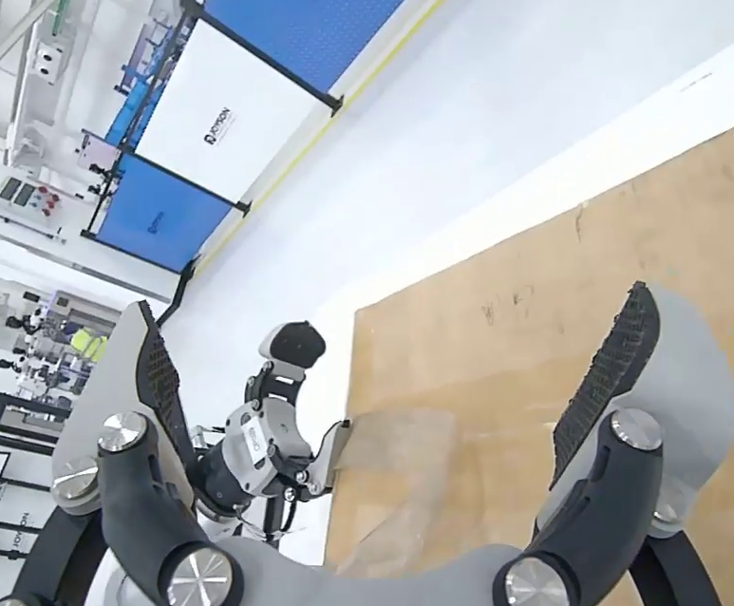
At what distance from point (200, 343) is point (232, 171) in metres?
1.36

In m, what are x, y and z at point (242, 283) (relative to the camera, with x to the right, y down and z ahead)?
(-0.920, -0.138, 3.308)

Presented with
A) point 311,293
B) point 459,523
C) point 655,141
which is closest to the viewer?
point 459,523

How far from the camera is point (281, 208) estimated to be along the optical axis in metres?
3.29

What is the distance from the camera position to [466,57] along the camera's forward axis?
2024 mm

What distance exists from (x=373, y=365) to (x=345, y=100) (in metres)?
3.11

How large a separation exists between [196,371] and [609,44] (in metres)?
3.13

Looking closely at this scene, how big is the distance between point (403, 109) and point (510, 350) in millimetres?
2321

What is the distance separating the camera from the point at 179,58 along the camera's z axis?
9.384 feet

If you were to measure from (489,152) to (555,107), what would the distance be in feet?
0.92

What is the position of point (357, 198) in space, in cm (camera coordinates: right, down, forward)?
(-7.4, -54.9, 237.8)

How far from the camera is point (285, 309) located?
2562 mm

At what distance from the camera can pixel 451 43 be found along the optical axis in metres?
2.20

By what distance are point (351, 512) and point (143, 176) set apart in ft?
12.67

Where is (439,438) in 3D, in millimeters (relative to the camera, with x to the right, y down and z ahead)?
(43, 85, 289)

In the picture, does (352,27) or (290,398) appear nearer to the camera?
(290,398)

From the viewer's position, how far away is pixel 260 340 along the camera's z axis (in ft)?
8.73

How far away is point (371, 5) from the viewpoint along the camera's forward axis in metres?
2.57

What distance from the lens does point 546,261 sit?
271 mm

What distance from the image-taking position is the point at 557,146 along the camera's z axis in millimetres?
1384

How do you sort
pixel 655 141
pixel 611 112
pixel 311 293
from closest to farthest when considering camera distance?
1. pixel 655 141
2. pixel 611 112
3. pixel 311 293

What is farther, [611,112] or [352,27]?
[352,27]
